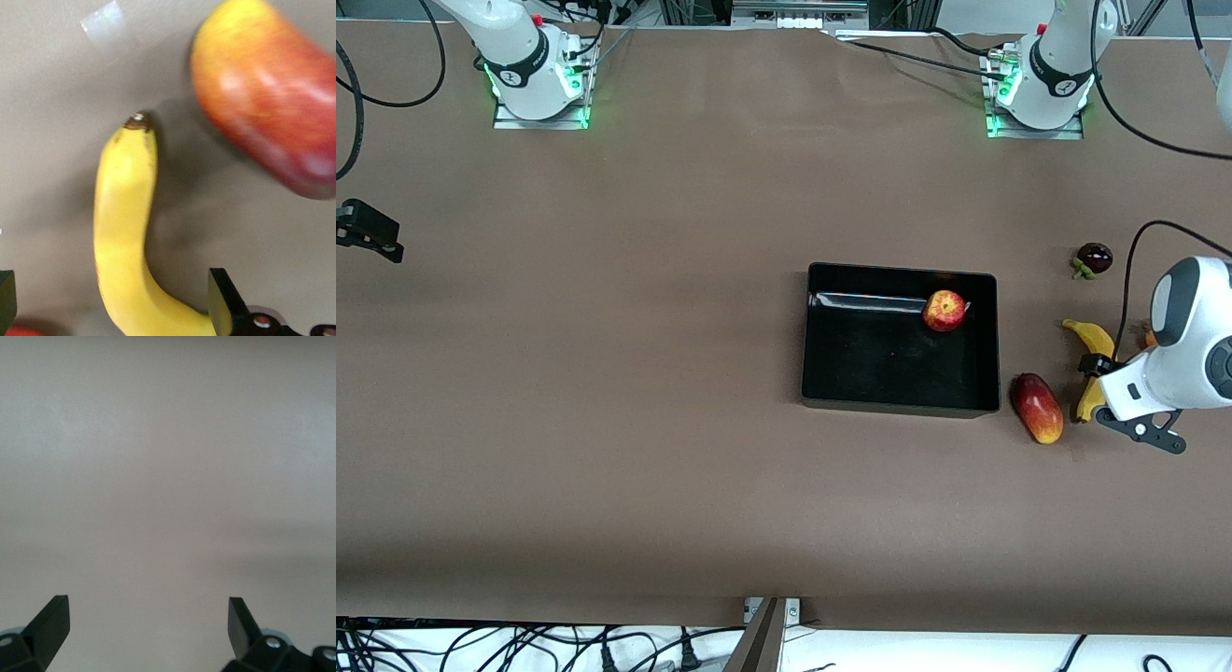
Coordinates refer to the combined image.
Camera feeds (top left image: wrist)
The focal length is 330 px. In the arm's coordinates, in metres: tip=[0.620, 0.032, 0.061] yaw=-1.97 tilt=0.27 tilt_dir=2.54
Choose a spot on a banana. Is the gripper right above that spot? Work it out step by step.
Banana: pixel (131, 243)
Spot straight below the gripper: (120, 234)
Offset right in the image ≈ 0.006 m
Offset up in the image ≈ -0.008 m
Image right, in the arm's axes = (cos(yaw), sin(yaw)) = (cos(-1.97), sin(-1.97)) = (-0.389, -0.921)
Image up, in the arm's axes = (-sin(yaw), cos(yaw)) = (0.921, -0.389)
Move = offset right * image right + offset up * image up = 0.006 * (-0.389, -0.921) + (-0.008) * (0.921, -0.389) = (-0.010, -0.002) m
New position = tip + move = (0.620, 0.032) + (-0.010, -0.002) = (0.610, 0.030) m
Length of the move = sqrt((-0.010)^2 + (-0.002)^2) = 0.010 m
Lined up (within 0.02 m)? 0.010 < 0.02, so yes
